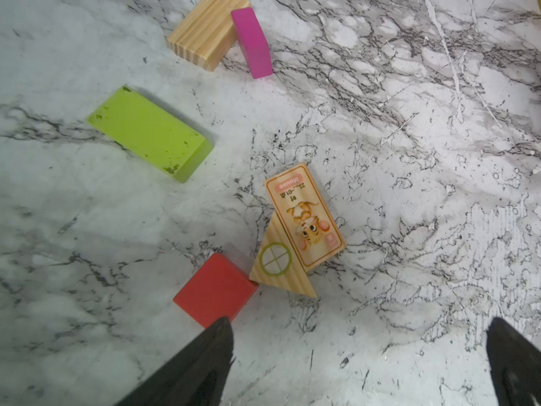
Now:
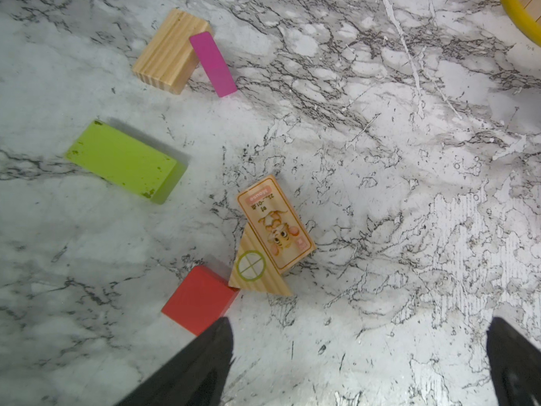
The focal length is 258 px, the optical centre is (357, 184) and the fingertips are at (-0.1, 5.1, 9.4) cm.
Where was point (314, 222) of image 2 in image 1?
[343, 220]
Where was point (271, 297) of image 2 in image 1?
[292, 297]
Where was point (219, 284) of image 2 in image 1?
[239, 276]
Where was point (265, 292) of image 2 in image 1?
[287, 290]
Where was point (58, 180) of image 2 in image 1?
[76, 146]
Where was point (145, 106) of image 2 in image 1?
[176, 79]
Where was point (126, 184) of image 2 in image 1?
[150, 156]
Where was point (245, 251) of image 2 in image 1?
[270, 243]
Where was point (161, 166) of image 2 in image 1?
[189, 141]
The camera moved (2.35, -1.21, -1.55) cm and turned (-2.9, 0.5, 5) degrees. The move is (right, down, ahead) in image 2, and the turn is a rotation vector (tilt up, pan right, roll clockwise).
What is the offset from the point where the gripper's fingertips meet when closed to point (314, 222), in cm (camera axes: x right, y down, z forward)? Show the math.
Same point in image 1: (343, 220)
Lens distortion: small
Without the rotation = (343, 220) rotated by (2.9, -0.5, -5) degrees = (343, 208)
Disparity in x = 343 − 314 = 29 px
Pixels from centre = 343 − 357 = -14 px
Depth = (focal length × move right − pixels from centre × move ahead) / disparity = (258 × 2.35 − (-14) × (-1.55)) / 29 = (606.3 − 21.7) / 29 = 584.6 / 29 = 20.2 cm
Right of the camera ≈ -3.4 cm
Down from the camera ≈ 2.8 cm
From the fingertips = (right, down, depth) − fingertips = (-3.4, 2.8, 20.2) − (-0.1, 5.1, 9.4) = (-3.3, -2.3, 10.8) cm
Would closing now pinch that exact spot? no
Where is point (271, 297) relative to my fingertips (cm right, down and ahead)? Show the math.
Same point in image 1: (292, 297)
Lens distortion: small
Without the rotation = (292, 297) rotated by (2.9, -0.5, -5) degrees = (300, 287)
Disparity in x = 300 − 271 = 29 px
Pixels from centre = 300 − 357 = -57 px
Depth = (focal length × move right − pixels from centre × move ahead) / disparity = (258 × 2.35 − (-57) × (-1.55)) / 29 = (606.3 − 88.35) / 29 = 517.95 / 29 = 17.9 cm
Right of the camera ≈ -6.0 cm
Down from the camera ≈ 7.3 cm
From the fingertips = (right, down, depth) − fingertips = (-6.0, 7.3, 17.9) − (-0.1, 5.1, 9.4) = (-5.9, 2.2, 8.5) cm
Would closing now pinch that exact spot? no
